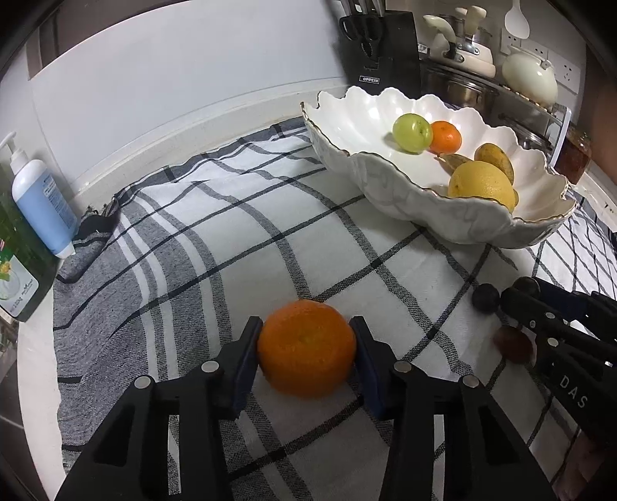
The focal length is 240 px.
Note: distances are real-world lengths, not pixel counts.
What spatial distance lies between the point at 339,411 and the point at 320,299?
67 millimetres

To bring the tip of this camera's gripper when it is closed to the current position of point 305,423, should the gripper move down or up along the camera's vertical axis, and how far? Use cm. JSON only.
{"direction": "down", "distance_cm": 4.4}

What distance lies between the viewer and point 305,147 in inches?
10.51

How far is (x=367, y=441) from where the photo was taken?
0.290 ft

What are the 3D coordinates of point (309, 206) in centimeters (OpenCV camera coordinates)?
(0.3, -4.7, 19.6)

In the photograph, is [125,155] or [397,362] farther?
[125,155]

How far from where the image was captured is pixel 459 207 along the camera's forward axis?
100 mm

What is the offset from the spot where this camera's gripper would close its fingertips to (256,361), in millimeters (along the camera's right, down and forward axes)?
(-21, 7, -38)

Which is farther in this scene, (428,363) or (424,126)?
(424,126)

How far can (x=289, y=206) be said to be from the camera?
0.648ft

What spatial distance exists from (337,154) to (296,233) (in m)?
0.07

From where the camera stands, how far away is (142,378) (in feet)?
0.20

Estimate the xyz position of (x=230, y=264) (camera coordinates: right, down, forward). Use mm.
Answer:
(-54, 2, 163)

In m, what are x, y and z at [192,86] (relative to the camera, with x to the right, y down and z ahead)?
(-0.160, -0.247, 0.238)

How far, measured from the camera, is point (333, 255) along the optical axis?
0.16 metres

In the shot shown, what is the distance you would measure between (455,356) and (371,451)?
7.0 cm

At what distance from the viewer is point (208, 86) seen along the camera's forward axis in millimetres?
253

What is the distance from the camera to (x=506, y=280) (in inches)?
5.37

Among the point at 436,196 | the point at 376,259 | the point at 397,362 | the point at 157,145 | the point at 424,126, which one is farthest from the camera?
the point at 157,145

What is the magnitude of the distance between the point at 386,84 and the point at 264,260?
37.5 cm

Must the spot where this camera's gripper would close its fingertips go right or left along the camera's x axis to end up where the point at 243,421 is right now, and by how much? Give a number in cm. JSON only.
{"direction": "left", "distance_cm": 3.1}

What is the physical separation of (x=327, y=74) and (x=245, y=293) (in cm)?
44.3

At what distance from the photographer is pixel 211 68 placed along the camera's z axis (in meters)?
0.23

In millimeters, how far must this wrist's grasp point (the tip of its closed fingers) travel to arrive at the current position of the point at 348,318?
25

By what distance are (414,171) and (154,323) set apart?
272 mm

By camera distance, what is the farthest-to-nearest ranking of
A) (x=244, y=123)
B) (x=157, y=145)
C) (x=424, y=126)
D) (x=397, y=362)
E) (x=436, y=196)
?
(x=244, y=123) → (x=157, y=145) → (x=424, y=126) → (x=436, y=196) → (x=397, y=362)

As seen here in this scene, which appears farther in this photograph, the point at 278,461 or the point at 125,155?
the point at 125,155
